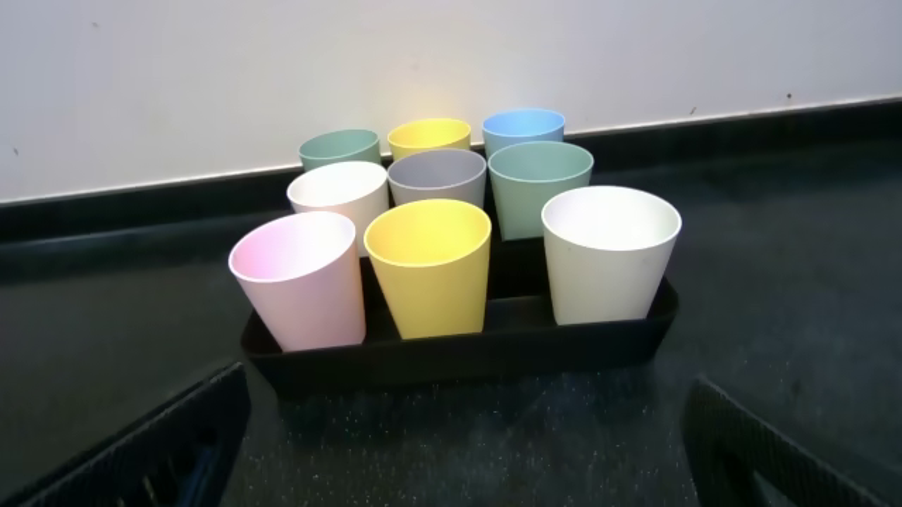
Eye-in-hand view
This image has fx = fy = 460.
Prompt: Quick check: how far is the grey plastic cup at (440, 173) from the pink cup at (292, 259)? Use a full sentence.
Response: The Euclidean distance from the grey plastic cup at (440, 173) to the pink cup at (292, 259) measures 14.4 cm.

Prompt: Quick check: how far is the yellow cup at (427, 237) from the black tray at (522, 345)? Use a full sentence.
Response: The Euclidean distance from the yellow cup at (427, 237) to the black tray at (522, 345) measures 9.5 cm.

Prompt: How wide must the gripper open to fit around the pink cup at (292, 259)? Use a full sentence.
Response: A grasp on the pink cup at (292, 259) requires a jaw opening of about 6.8 cm.

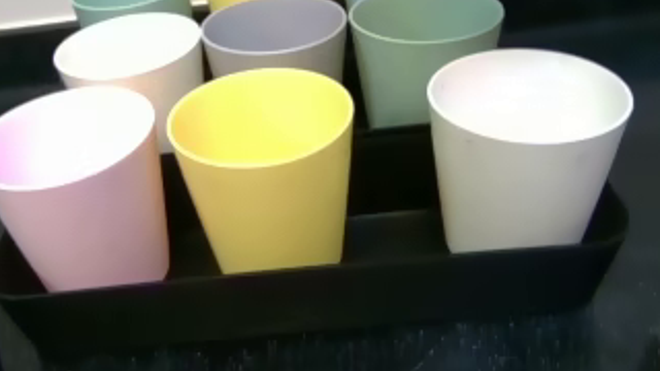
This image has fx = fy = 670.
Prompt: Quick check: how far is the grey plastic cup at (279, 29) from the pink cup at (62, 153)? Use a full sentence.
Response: The Euclidean distance from the grey plastic cup at (279, 29) to the pink cup at (62, 153) measures 14.3 cm.

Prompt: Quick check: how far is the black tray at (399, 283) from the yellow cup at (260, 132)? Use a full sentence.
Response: The Euclidean distance from the black tray at (399, 283) to the yellow cup at (260, 132) measures 9.3 cm.

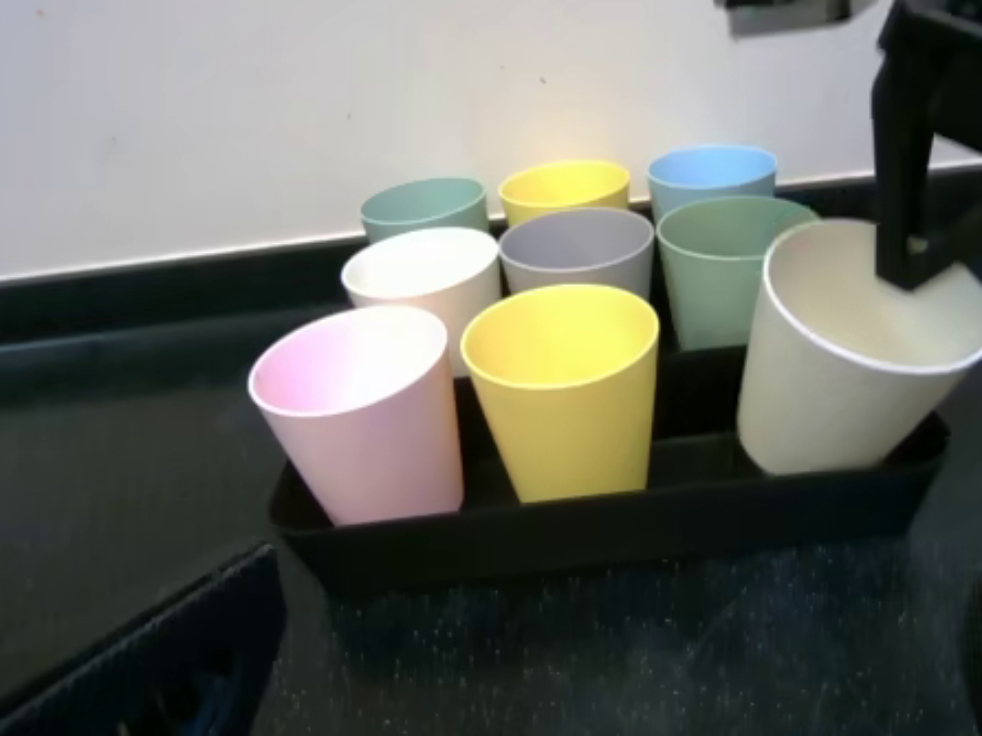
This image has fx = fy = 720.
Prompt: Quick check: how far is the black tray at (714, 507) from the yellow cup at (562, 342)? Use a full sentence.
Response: The Euclidean distance from the black tray at (714, 507) to the yellow cup at (562, 342) measures 9.5 cm.

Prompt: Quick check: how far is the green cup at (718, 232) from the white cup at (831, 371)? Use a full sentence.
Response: The Euclidean distance from the green cup at (718, 232) to the white cup at (831, 371) measures 14.7 cm.

